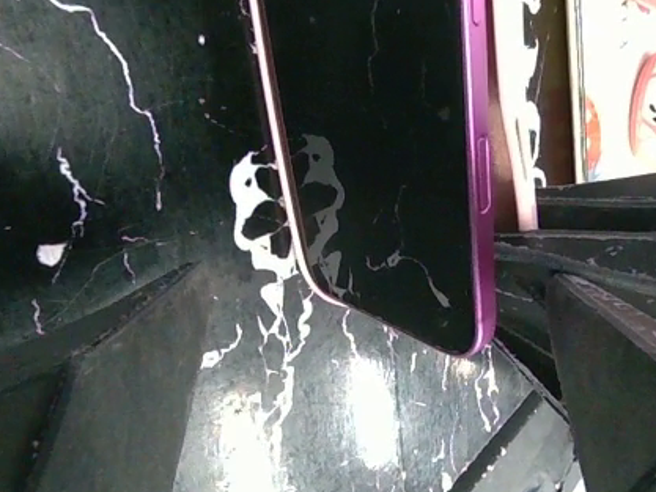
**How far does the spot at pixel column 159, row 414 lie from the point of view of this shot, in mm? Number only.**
124

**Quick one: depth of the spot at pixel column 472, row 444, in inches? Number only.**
12.8

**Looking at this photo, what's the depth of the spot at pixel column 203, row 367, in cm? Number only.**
18.3

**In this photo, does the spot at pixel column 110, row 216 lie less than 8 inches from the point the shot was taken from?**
yes

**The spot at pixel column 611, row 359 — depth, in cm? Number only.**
10.3

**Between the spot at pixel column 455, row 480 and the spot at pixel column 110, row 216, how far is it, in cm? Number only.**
24.1

